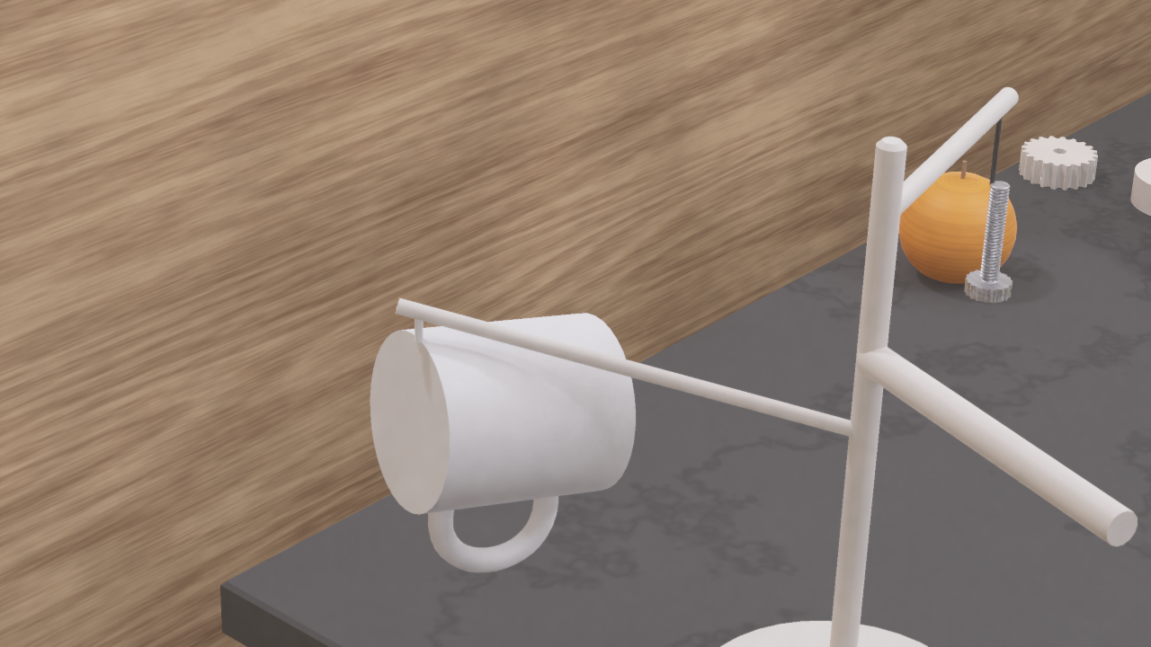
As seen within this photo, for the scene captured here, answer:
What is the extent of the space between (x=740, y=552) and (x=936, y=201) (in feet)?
1.007

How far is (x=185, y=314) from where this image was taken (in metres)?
1.303

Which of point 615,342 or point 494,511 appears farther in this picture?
point 494,511

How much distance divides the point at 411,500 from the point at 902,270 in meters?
0.520

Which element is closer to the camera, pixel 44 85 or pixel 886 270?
pixel 886 270

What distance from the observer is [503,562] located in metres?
1.008

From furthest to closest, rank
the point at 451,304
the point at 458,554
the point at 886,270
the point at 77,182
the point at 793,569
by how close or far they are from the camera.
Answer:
1. the point at 451,304
2. the point at 77,182
3. the point at 793,569
4. the point at 458,554
5. the point at 886,270

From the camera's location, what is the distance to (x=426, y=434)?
3.115 ft

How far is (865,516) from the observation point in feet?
3.201

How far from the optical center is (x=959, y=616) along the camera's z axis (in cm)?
110.6

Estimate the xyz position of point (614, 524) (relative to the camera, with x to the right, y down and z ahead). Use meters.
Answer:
(0.018, 0.093, 1.166)

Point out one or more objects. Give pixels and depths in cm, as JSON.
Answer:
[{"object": "mug", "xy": [498, 428], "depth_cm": 94.2}, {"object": "gear", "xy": [1058, 163], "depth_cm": 151.7}]

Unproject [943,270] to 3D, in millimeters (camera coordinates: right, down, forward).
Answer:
(202, -29, 1378)

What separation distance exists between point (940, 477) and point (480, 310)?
37.3 centimetres

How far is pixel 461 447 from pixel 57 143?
1.177 feet

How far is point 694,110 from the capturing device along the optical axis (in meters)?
1.595

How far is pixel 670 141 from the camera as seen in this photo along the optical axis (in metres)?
1.585

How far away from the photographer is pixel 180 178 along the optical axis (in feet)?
4.161
